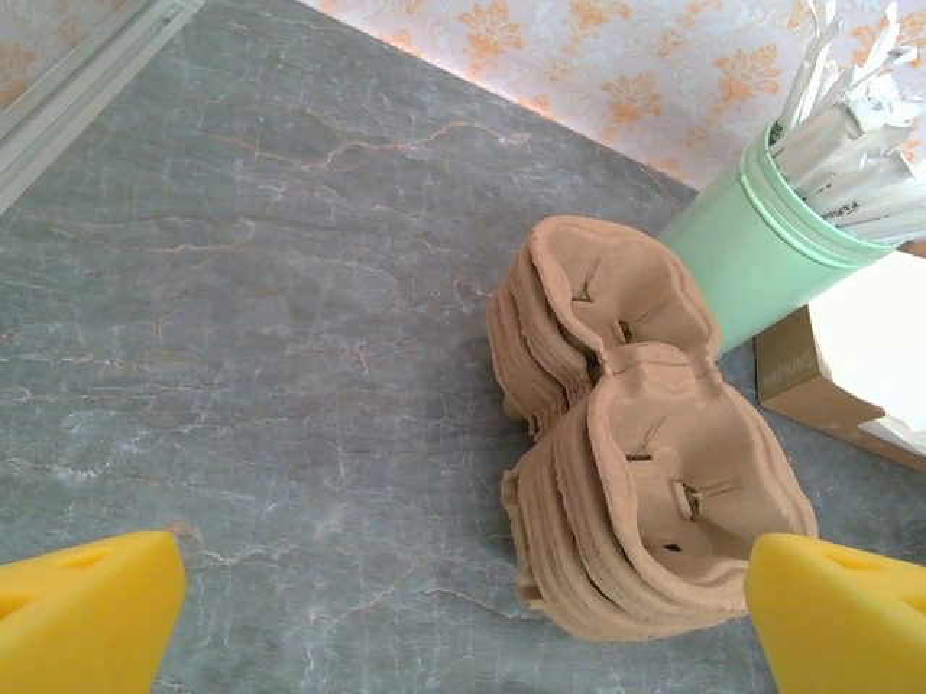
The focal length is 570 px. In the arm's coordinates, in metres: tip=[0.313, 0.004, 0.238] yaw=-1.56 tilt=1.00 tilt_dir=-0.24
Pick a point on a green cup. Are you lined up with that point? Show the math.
Green cup: at (760, 253)
Where the gripper would land if lowered straight down: (309, 624)
Offset right in the image ≈ 0.229 m
Offset up in the image ≈ 0.198 m
Image right, in the arm's axes = (cos(yaw), sin(yaw)) = (cos(-1.56), sin(-1.56)) = (0.011, -1.000)
Image up, in the arm's axes = (-sin(yaw), cos(yaw)) = (1.000, 0.011)
Move = offset right * image right + offset up * image up = 0.229 * (0.011, -1.000) + 0.198 * (1.000, 0.011) = (0.201, -0.227) m
New position = tip + move = (0.313, 0.004) + (0.201, -0.227) = (0.514, -0.223) m
Distance to move = sqrt(0.201^2 + (-0.227)^2) = 0.303 m
Lined up (within 0.02 m)? 0.303 >= 0.02, so no
